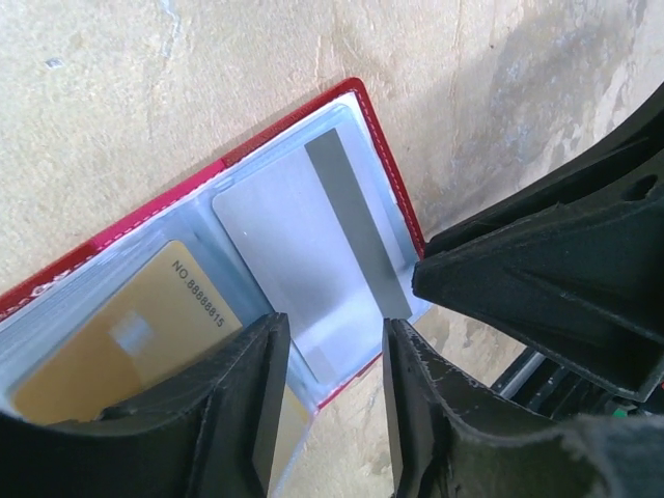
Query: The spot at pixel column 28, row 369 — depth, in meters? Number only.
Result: 0.121
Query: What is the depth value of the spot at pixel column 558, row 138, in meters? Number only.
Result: 0.239
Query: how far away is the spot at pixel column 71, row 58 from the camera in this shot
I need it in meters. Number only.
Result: 0.117
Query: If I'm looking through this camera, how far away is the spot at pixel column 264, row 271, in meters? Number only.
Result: 0.156
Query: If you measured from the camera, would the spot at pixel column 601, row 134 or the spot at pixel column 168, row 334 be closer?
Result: spot at pixel column 168, row 334
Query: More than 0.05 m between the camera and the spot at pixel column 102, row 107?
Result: Yes.
